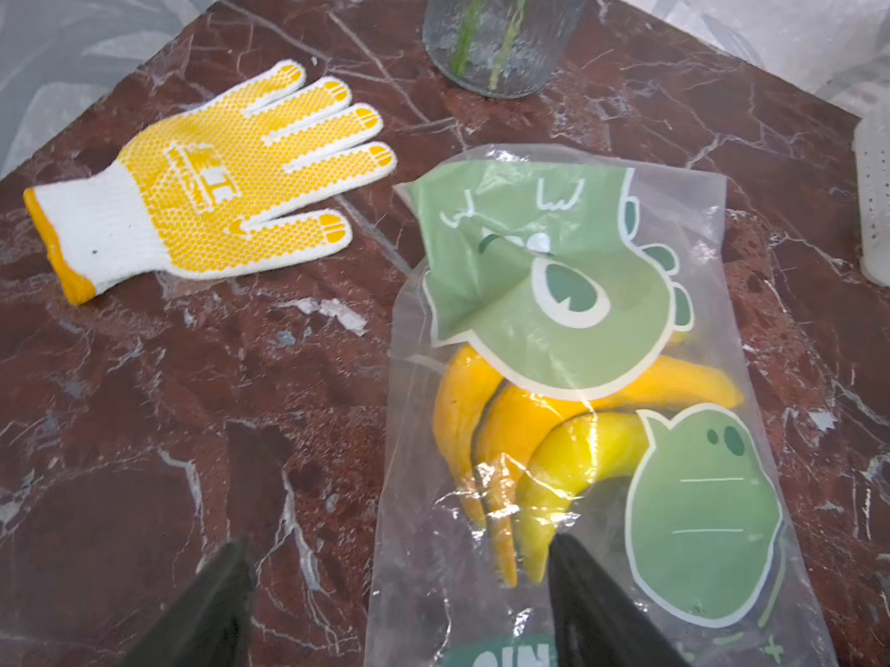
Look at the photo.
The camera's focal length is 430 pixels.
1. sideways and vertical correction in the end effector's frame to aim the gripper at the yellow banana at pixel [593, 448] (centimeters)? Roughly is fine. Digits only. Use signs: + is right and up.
9, -6
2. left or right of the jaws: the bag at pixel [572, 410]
right
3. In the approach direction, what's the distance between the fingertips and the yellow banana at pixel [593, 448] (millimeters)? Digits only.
99
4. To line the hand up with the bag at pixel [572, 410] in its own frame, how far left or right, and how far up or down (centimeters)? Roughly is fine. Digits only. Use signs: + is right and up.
8, -5
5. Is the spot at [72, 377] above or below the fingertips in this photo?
above
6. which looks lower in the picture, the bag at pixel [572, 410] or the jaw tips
the jaw tips
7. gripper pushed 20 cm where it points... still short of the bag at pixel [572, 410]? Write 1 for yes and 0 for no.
0
